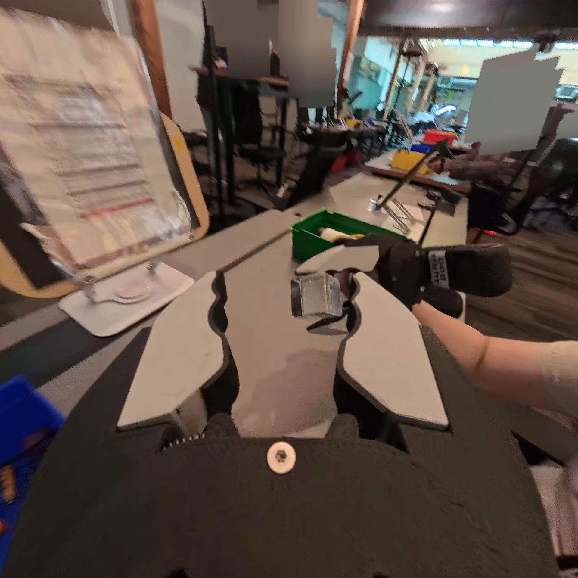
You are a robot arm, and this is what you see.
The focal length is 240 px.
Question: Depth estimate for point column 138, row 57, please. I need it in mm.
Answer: 387 mm.

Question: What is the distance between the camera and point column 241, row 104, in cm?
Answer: 254.6 cm.

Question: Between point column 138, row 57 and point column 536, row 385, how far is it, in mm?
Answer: 798 mm.

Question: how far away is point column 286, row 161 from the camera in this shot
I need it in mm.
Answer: 4613 mm.

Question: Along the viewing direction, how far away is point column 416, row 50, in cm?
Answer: 486.9 cm.

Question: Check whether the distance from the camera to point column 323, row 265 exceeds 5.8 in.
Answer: Yes.

